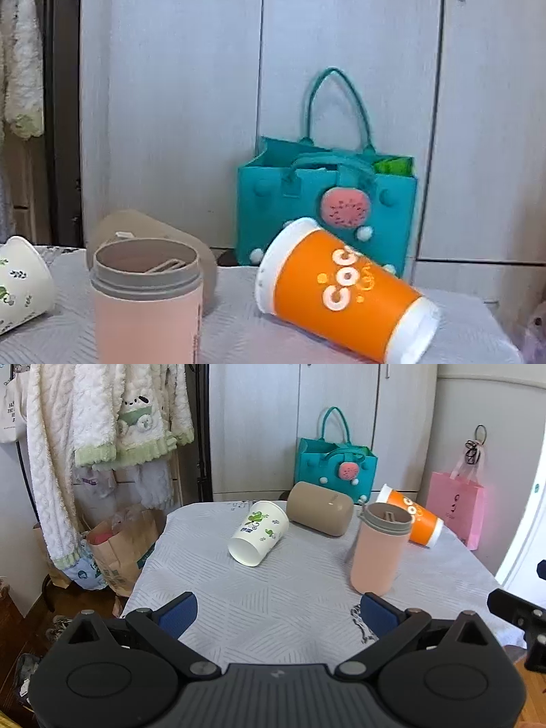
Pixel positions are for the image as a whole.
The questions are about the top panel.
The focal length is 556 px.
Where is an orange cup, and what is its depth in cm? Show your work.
Position in the image: (346, 302)
Opposite edges: (266, 252), (422, 355)
Apparent size = √((422 - 266)² + (355 - 252)²) = 187 px
Real size ≈ 15.1 cm
Depth = focal length · real size / apparent size = 556 · 15.1 / 187 = 44.9 cm
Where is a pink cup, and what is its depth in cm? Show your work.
Position in the image: (149, 339)
Opposite edges: (96, 341), (198, 341)
Apparent size = 198 - 96 = 102 px
Real size ≈ 5.7 cm
Depth = focal length · real size / apparent size = 556 · 5.7 / 102 = 31.1 cm
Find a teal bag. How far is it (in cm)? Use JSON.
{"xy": [327, 198], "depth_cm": 87.1}
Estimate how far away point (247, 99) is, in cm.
103.9
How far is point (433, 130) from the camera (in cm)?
104.4
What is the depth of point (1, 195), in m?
1.137
